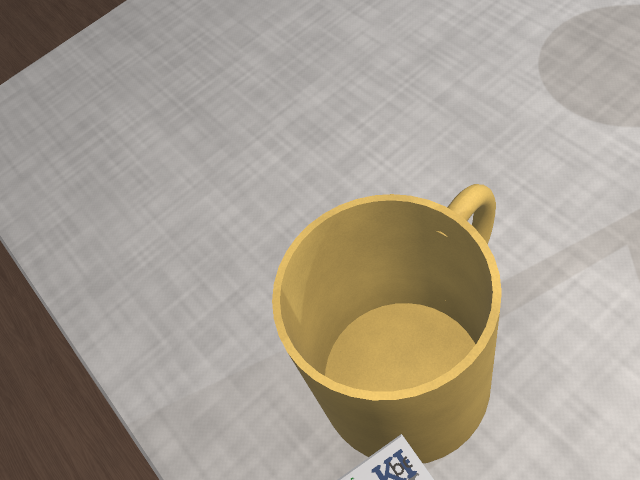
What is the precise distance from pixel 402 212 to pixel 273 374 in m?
0.122

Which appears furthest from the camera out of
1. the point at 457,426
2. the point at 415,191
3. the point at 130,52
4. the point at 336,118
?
the point at 130,52

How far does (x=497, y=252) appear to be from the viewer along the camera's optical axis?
34.4cm

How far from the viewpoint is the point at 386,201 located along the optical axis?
10.06 inches

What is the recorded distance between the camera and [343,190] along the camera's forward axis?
1.259 feet

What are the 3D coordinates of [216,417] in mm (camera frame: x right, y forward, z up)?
(-52, 325, -90)

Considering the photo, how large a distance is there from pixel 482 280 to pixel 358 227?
0.055 m

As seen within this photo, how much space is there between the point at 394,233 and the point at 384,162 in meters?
0.121

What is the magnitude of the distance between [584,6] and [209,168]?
268 millimetres

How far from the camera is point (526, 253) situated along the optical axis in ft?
1.117

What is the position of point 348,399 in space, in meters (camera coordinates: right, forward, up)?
(0.010, 0.221, -0.055)

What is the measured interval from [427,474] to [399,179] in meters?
0.208

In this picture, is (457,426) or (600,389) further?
(600,389)

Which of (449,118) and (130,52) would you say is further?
(130,52)

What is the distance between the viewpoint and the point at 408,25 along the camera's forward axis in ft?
1.464

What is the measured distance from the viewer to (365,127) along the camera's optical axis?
1.331 ft

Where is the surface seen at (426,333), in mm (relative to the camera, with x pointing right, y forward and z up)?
(53, 323, -47)

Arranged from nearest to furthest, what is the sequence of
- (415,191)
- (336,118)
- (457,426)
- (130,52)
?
1. (457,426)
2. (415,191)
3. (336,118)
4. (130,52)

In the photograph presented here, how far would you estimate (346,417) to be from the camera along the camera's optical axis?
0.247m

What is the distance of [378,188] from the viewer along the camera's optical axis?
38.0 centimetres

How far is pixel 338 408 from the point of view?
0.790ft

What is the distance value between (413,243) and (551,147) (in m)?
0.142
